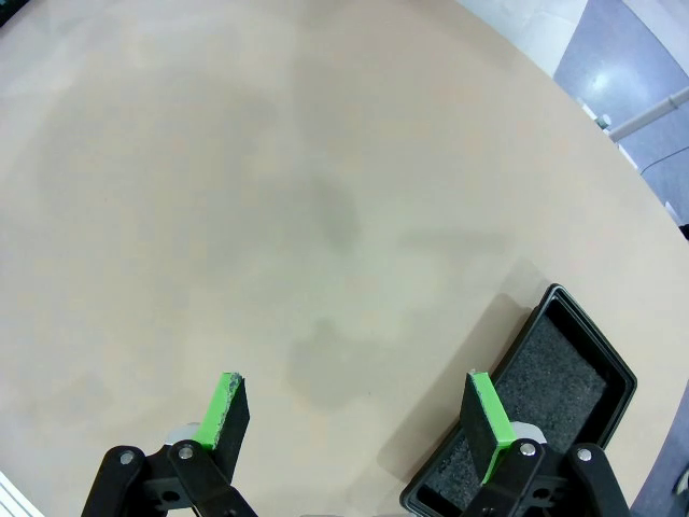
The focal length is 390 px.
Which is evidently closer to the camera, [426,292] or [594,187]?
[426,292]

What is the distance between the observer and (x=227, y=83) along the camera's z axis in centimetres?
26.5

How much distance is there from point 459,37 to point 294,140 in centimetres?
19.6

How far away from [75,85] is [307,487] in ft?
1.191

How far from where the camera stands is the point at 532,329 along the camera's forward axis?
24.5 cm

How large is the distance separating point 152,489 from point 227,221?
19.4 centimetres

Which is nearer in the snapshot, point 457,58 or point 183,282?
point 183,282

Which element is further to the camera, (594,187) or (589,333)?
(594,187)

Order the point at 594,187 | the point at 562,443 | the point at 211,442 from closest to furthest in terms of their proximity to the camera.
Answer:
the point at 211,442 → the point at 562,443 → the point at 594,187

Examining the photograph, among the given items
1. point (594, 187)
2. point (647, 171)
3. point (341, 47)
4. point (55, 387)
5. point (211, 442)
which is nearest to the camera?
point (211, 442)

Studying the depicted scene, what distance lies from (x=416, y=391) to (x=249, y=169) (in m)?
0.193

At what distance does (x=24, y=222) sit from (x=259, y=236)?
19.3 centimetres

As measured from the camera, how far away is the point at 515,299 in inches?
11.00

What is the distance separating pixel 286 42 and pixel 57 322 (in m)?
0.279

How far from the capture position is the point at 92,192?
0.777 feet

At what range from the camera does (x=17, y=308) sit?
214 millimetres

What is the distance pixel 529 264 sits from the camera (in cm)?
28.6

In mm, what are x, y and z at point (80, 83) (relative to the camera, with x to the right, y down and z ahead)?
(-223, -154, 244)

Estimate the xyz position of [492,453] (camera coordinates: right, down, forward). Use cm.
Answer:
(4.2, 5.3, 9.6)

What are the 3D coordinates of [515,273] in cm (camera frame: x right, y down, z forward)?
(13.2, 0.4, 28.3)

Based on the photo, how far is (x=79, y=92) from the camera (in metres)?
0.243

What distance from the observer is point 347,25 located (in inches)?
11.45

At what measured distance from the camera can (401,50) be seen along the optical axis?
0.970 ft
